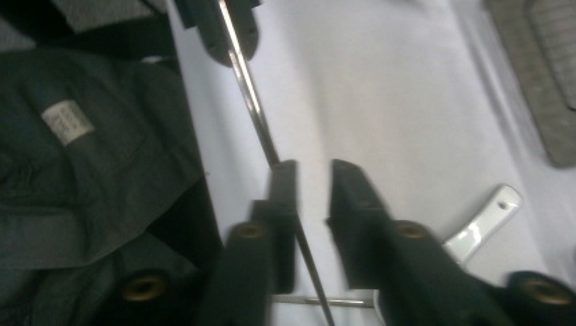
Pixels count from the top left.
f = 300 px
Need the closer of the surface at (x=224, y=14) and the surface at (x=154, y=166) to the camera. The surface at (x=224, y=14)
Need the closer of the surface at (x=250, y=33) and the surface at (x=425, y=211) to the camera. The surface at (x=250, y=33)
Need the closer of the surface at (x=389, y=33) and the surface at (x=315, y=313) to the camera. The surface at (x=315, y=313)
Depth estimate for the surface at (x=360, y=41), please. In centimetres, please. 23.6 cm
